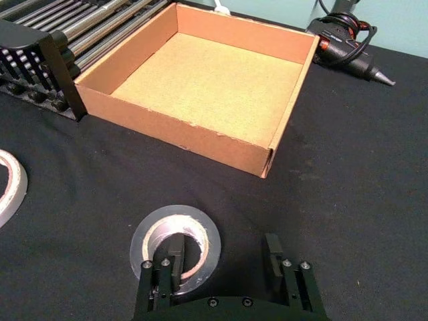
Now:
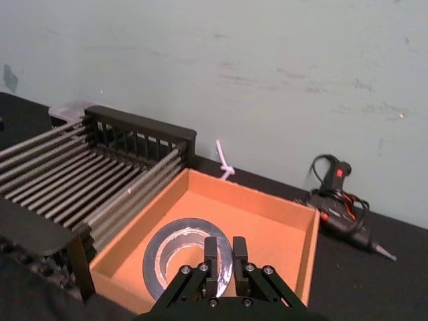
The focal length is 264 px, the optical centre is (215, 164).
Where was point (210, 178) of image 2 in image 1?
[200, 11]
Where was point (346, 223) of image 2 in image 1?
[348, 48]
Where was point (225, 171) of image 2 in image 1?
[218, 11]
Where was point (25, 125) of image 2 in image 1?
out of view
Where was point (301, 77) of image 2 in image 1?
out of view
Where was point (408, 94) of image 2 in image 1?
out of view
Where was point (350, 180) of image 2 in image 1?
[359, 8]
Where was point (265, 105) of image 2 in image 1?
out of view
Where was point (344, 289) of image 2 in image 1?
[335, 108]
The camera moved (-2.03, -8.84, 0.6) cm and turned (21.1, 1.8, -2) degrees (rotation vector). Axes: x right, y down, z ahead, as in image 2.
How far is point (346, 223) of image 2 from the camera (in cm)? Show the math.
In image 1: (348, 48)
Lens distortion: small
Corrected for the turn = (348, 48) rotated by (-21.1, -1.8, 2) degrees = (330, 157)
Shift in y = 157 - 223 = -66 px
Pixels from centre = 157 - 164 = -7 px
Depth = (focal length * move down - pixels from centre * move ahead) / shift = (264 * (-8.84) - (-7) * 0.6) / (-66) = (-2333.76 - (-4.2)) / (-66) = -2329.56 / (-66) = 35.3 cm
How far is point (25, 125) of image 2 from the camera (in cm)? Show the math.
In image 1: out of view, so can't triangulate
Depth ~ 58.7 cm
